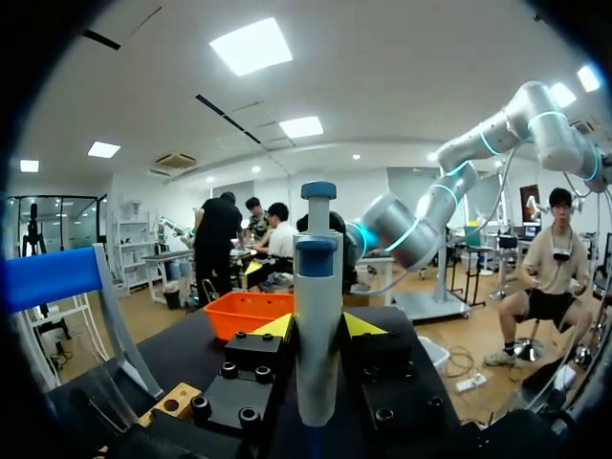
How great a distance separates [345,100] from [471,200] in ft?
16.11

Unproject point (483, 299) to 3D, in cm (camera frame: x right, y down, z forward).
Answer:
(221.8, 80.5, 191.1)

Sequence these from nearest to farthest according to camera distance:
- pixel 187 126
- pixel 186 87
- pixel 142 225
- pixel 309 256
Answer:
pixel 309 256 < pixel 186 87 < pixel 187 126 < pixel 142 225

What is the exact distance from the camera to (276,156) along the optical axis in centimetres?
387.6

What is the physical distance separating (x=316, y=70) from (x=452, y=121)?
7.794 feet

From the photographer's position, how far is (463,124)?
2326 mm

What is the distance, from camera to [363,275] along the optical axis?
288.6 centimetres

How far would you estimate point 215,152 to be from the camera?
3388 mm

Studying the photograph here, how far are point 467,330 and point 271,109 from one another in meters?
3.41

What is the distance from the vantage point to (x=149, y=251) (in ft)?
11.60

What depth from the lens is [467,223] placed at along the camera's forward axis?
452.9cm

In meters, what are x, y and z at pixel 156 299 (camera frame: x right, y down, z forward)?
(-2.578, 0.986, 2.433)

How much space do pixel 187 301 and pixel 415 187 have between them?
5714 mm

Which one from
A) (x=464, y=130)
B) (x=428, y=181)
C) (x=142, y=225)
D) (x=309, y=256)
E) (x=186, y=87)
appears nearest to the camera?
(x=309, y=256)

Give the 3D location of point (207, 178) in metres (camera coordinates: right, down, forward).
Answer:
(-2.844, -1.605, 4.668)

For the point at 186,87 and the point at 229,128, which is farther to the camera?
the point at 229,128

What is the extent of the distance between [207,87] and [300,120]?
1.44 m

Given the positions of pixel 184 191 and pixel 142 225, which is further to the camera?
pixel 184 191

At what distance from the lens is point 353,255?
38.1 centimetres

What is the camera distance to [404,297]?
2.27m

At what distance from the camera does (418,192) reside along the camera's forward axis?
4954 millimetres

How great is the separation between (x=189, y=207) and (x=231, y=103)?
14.235 ft

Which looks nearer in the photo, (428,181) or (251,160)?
(251,160)
